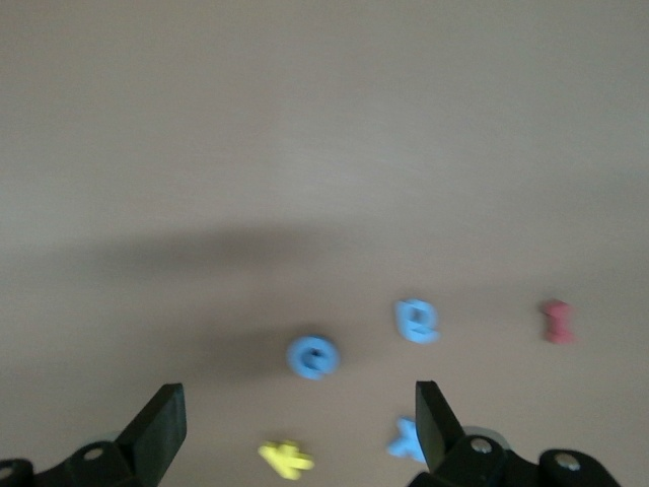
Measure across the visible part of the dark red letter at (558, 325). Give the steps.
True span: about 3.4 cm
Endpoints: (556, 300), (560, 342)
Span in the image = sqrt((560 - 556)^2 + (342 - 300)^2) = 42 px
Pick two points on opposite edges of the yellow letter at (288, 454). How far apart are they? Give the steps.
True span: about 2.7 cm
Endpoints: (273, 469), (297, 446)
Span in the image = sqrt((297 - 273)^2 + (469 - 446)^2) = 33 px
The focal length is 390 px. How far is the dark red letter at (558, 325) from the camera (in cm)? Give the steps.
Distance = focal length * true span / span in the image = 390 * 3.4 / 42 = 31.6 cm
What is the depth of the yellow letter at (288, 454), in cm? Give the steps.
Distance = focal length * true span / span in the image = 390 * 2.7 / 33 = 31.9 cm
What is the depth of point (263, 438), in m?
0.307
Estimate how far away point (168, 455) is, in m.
0.133
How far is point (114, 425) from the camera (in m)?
0.300
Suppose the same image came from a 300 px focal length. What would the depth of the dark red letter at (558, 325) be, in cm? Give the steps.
Distance = focal length * true span / span in the image = 300 * 3.4 / 42 = 24.3 cm
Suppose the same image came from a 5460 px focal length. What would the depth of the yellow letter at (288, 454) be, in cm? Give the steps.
Distance = focal length * true span / span in the image = 5460 * 2.7 / 33 = 446.7 cm
